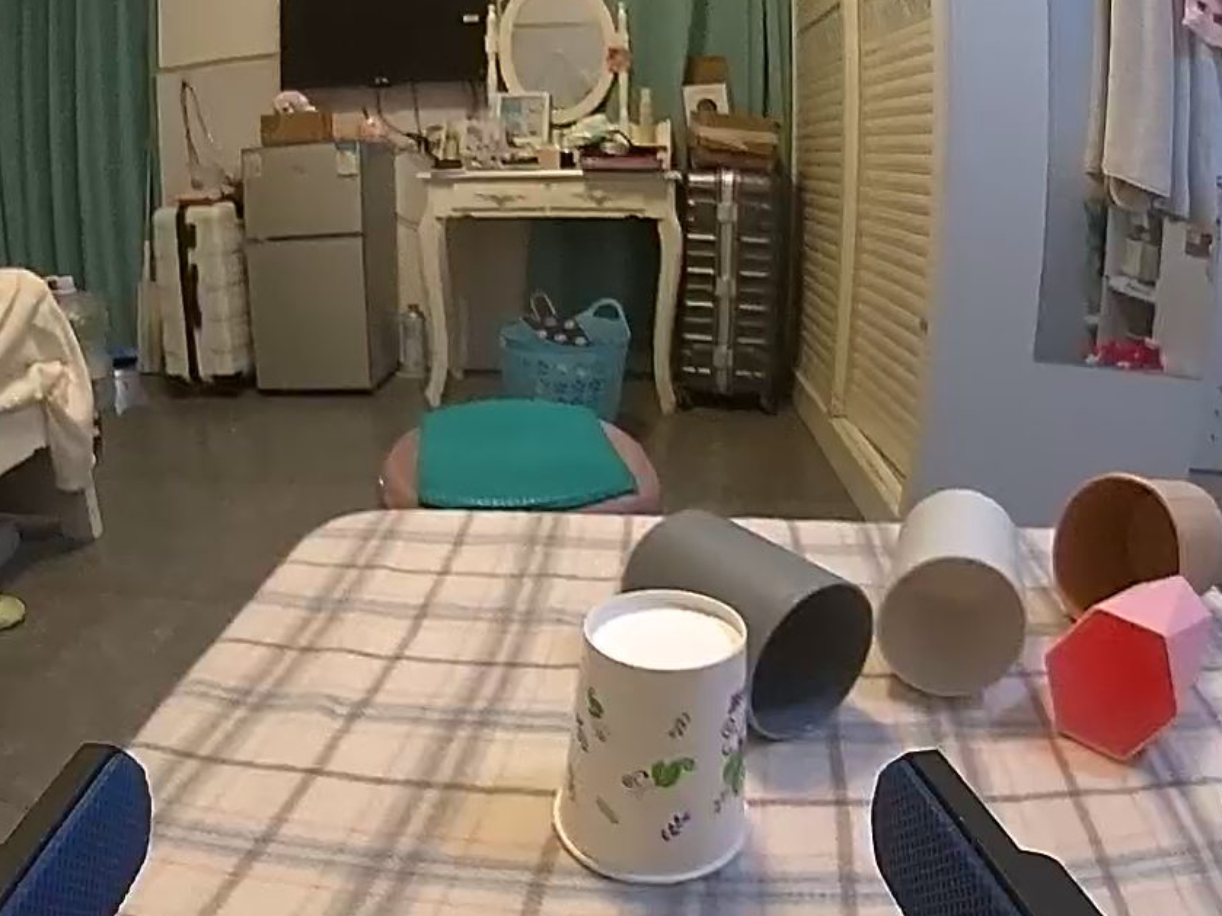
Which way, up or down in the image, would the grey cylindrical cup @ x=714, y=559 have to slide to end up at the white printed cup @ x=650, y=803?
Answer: down
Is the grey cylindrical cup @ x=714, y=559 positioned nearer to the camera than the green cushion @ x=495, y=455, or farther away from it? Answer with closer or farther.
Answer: closer
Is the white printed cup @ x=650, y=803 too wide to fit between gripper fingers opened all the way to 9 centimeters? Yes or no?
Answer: no
